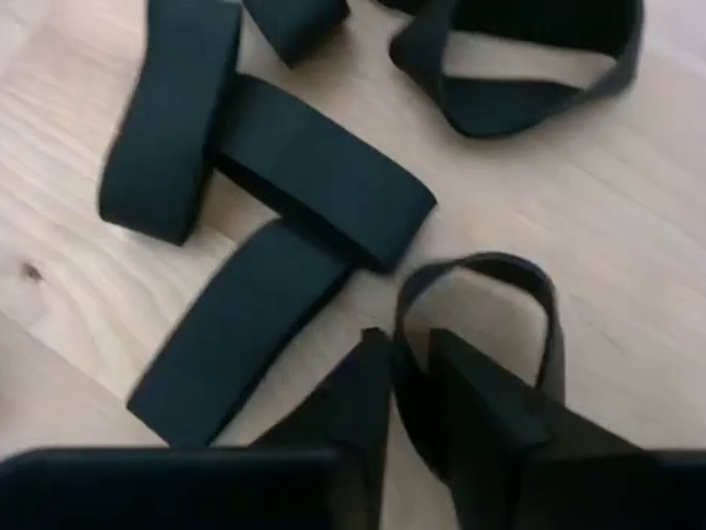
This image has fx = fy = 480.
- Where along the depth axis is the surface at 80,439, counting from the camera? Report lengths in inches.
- ~4.1 in
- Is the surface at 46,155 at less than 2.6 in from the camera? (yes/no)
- no
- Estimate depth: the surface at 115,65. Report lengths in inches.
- ~4.5 in
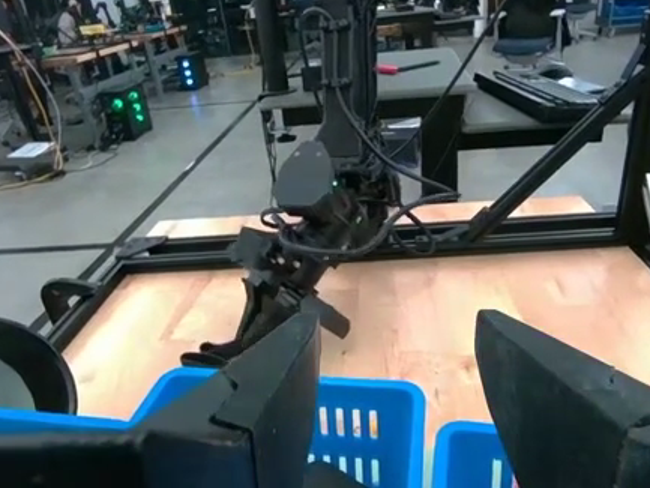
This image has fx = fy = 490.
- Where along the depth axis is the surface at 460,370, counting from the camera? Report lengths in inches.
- ~18.7 in
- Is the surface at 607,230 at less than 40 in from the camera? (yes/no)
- yes
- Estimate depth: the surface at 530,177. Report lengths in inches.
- ~24.0 in
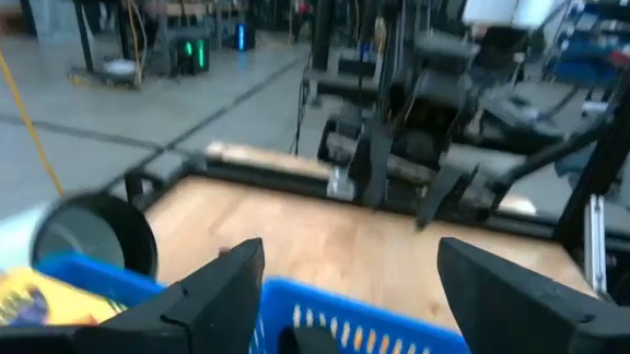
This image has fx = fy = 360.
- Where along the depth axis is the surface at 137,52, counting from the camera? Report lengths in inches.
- ~161.7 in
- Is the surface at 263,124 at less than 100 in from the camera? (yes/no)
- no
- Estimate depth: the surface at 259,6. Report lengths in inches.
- ~228.5 in
